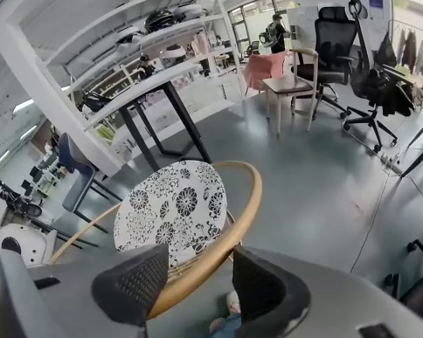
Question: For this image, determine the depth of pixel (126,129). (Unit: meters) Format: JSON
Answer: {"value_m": 1.525}

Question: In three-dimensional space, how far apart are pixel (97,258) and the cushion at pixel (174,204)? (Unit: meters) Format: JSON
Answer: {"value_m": 1.152}

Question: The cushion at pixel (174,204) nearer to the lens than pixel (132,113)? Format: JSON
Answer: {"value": true}

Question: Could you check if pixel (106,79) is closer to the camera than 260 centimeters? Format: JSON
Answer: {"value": false}

